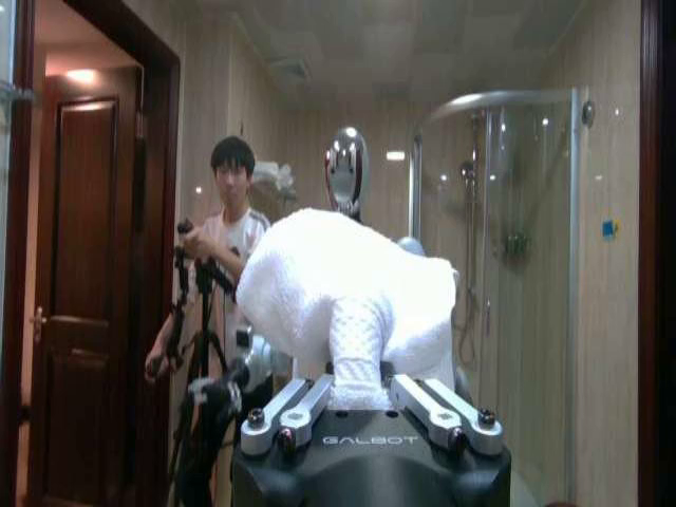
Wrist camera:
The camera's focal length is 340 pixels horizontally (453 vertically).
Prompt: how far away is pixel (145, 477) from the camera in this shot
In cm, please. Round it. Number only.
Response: 170

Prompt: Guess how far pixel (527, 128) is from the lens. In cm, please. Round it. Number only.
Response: 193

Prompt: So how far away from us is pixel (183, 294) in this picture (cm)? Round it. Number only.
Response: 148

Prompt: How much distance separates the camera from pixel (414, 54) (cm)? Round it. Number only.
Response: 220

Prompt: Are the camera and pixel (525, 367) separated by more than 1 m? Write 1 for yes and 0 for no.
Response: 1

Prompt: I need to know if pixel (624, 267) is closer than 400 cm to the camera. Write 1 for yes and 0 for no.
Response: 1

